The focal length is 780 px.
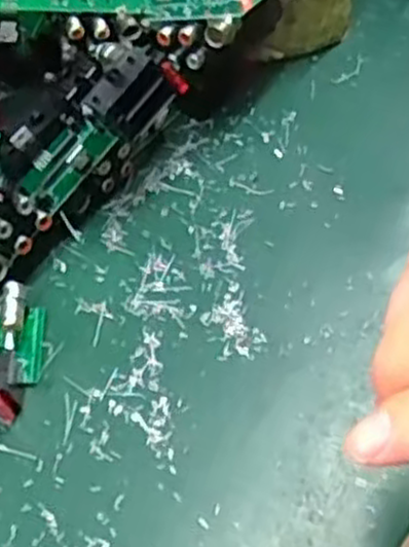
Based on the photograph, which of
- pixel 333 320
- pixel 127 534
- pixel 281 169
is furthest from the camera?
pixel 281 169

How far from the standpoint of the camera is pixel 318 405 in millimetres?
335

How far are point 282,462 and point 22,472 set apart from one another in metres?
0.105

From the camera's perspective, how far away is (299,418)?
1.091ft

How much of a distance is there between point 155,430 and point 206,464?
0.083 ft

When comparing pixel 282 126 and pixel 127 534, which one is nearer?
pixel 127 534

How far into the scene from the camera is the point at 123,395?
0.344 meters

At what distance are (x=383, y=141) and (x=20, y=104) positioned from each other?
21.2 cm

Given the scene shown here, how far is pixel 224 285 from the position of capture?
14.60 inches

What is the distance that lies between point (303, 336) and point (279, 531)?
0.083 m

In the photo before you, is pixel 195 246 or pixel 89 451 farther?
pixel 195 246

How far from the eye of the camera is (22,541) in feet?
1.034

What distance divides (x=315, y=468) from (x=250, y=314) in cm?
7.4

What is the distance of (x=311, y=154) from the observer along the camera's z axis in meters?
0.406

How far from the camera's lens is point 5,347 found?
1.154ft

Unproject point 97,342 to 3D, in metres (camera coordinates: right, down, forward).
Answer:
(-0.048, 0.031, 0.360)

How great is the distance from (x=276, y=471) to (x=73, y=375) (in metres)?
0.097

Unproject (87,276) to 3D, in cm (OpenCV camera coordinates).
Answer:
(-5.6, 0.1, 38.0)

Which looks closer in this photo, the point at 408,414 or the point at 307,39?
the point at 408,414

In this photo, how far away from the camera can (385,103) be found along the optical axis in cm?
42.4

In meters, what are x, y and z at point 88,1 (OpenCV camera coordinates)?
(-0.059, -0.139, 0.388)

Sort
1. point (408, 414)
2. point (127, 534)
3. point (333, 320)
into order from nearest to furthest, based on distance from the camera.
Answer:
point (408, 414), point (127, 534), point (333, 320)

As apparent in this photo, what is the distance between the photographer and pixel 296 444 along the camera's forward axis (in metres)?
0.327
